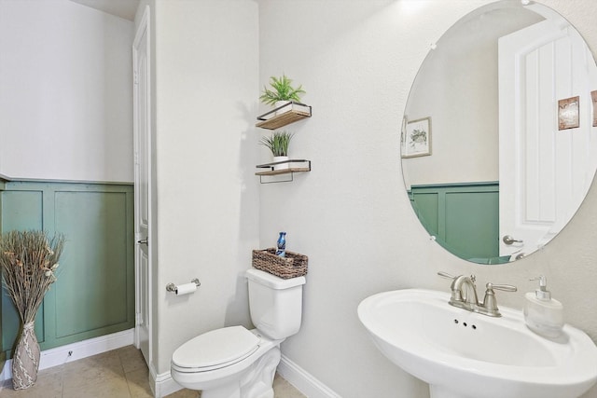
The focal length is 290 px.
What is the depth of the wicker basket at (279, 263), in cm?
175.4
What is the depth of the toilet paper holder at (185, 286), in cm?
173.3
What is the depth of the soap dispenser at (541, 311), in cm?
81.6
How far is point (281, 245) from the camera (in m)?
1.864
